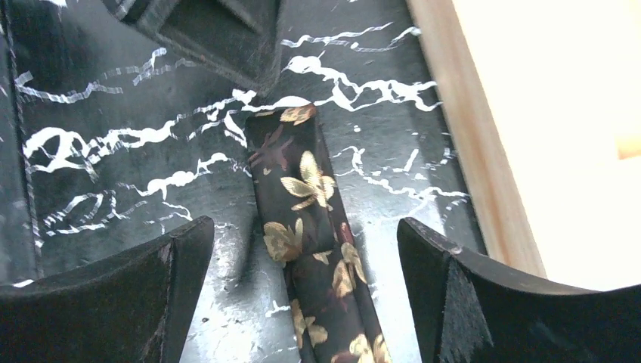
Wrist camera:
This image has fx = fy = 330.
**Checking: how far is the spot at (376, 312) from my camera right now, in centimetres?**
20.3 cm

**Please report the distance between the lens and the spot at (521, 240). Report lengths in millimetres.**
175 mm

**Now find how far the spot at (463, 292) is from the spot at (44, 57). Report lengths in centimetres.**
27.7 cm

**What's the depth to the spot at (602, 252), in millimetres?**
212 mm

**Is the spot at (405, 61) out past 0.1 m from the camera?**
Yep

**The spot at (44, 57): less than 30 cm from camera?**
Yep

